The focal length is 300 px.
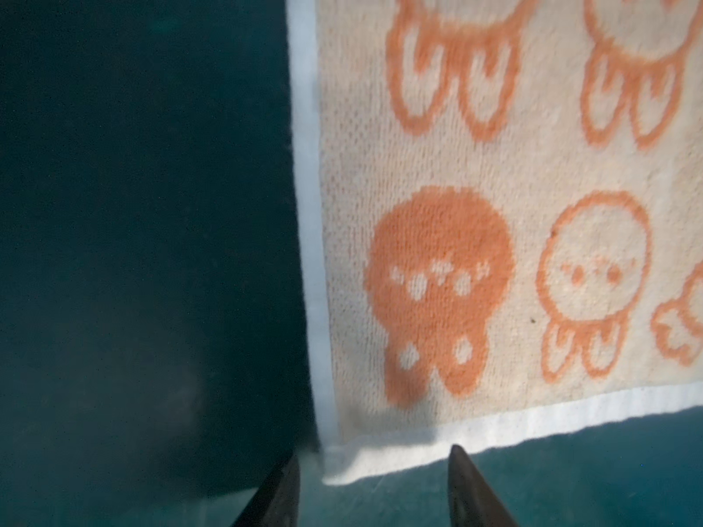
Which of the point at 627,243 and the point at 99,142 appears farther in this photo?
the point at 627,243

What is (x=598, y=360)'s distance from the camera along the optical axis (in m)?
0.11

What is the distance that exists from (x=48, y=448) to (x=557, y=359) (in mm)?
157

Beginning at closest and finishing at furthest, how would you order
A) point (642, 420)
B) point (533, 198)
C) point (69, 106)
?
point (69, 106) → point (533, 198) → point (642, 420)

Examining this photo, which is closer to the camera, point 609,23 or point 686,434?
point 609,23

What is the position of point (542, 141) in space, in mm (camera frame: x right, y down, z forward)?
(57, -34, 85)

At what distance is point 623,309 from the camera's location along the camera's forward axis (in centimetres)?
10.3

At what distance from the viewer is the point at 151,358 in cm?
8.1

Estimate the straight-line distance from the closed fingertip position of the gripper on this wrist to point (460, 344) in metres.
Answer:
0.04

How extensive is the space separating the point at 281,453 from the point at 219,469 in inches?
0.72

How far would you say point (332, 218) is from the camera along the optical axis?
0.264 feet

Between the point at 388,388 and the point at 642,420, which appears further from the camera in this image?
the point at 642,420

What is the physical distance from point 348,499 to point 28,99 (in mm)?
131

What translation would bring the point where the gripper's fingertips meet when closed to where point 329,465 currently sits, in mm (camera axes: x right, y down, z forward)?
(-14, 9, 5)

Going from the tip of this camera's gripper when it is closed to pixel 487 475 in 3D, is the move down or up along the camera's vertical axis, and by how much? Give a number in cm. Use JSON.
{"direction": "down", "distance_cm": 2.5}

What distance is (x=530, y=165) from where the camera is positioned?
0.09m

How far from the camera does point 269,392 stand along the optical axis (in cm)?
8.9

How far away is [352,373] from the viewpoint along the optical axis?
9.1cm

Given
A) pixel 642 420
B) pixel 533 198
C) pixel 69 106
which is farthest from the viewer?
pixel 642 420

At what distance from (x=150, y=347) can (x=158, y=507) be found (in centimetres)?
4.9

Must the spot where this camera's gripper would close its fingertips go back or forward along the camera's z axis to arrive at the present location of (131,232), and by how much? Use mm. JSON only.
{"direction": "back", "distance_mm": 18}

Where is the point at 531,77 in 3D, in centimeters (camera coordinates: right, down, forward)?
(5.1, -4.9, 8.1)

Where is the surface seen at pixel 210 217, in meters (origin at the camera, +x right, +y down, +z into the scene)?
(-0.034, -0.010, 0.076)

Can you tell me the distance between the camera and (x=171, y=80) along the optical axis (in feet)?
0.23

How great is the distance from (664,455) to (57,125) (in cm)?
25.0

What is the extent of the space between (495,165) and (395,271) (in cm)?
4.2

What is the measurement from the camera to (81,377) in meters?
0.08
